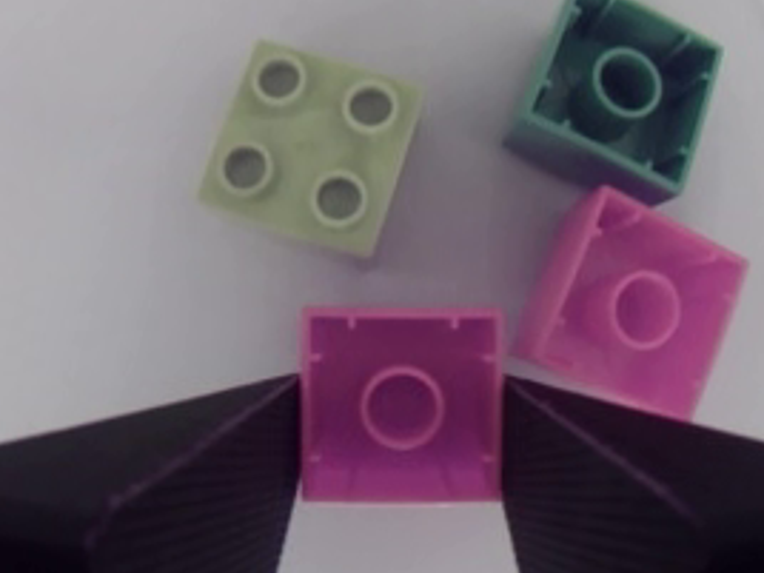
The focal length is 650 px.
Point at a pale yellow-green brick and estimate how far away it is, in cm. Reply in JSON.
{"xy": [306, 146], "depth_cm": 10.7}
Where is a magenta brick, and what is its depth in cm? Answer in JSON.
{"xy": [397, 400], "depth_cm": 9.2}
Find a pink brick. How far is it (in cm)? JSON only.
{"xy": [631, 297], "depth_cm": 10.6}
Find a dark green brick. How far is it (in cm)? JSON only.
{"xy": [620, 86], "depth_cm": 11.5}
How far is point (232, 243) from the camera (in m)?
0.122
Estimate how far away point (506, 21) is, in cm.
13.2
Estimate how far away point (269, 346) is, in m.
0.119
